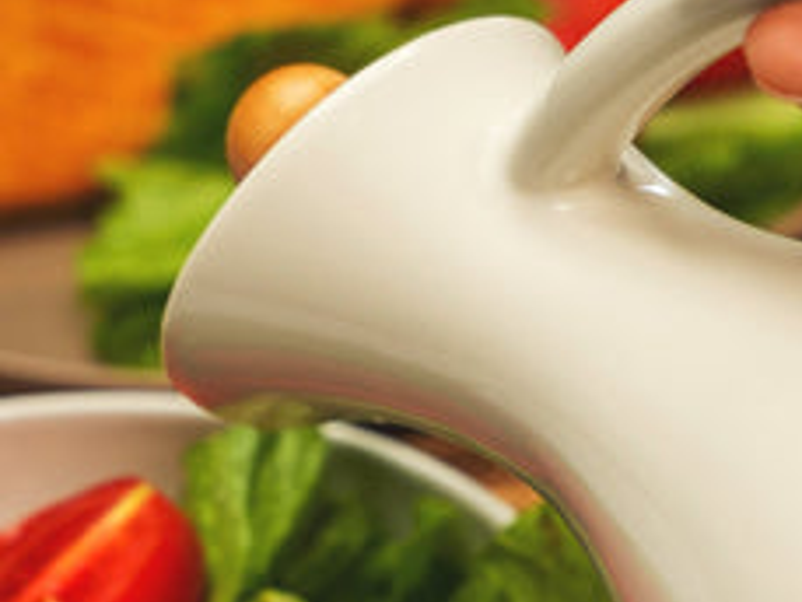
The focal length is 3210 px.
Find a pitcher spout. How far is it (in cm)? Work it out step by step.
Position in the image: (362, 239)
Edge pixels: (232, 414), (523, 22)
Span in the image = sqrt((523 - 232)^2 + (414 - 22)^2) = 488 px
Actual span ≈ 6.6 cm
Depth = focal length * actual span / span in the image = 3210 * 6.6 / 488 = 43.4 cm
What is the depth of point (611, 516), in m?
0.43
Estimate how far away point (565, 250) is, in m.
0.42
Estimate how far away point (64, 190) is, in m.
0.73
